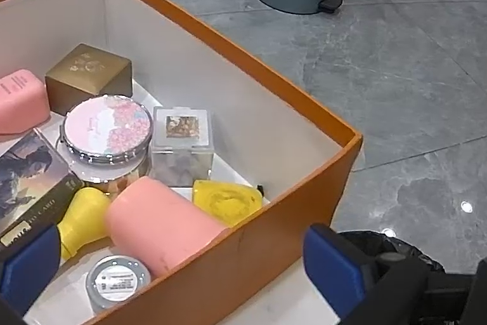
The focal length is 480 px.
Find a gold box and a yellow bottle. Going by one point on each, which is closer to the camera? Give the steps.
Gold box: pixel (90, 76), depth ≈ 40.9 cm
Yellow bottle: pixel (85, 216), depth ≈ 31.0 cm
Compare the depths: 31.0 < 40.9
Closer to the camera: yellow bottle
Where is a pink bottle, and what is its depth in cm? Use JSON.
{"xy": [7, 106], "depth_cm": 38.9}
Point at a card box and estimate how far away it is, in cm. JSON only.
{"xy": [17, 183], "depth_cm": 32.0}
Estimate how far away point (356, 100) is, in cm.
112.6
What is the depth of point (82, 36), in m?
0.449
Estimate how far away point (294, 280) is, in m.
0.322
